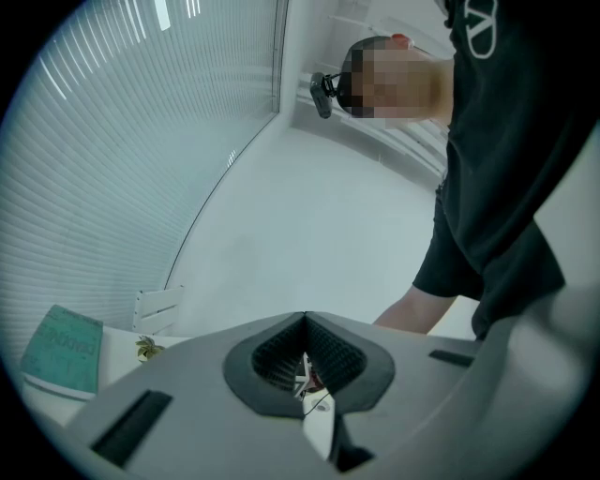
Please compare the point at (x=333, y=204) and the point at (x=216, y=159) and say which is nearer to the camera. Answer: point at (x=216, y=159)
Please compare the point at (x=236, y=198) and the point at (x=382, y=186) and say which is nearer to the camera. Answer: point at (x=236, y=198)
Range to the point at (x=410, y=203), in centimetres? Answer: 130.4
What distance separates the point at (x=333, y=204) from the point at (x=382, y=186), in centimetres? Answer: 64.3
The point at (x=382, y=139) is how far from the camera, in centimetres? Answer: 126.2
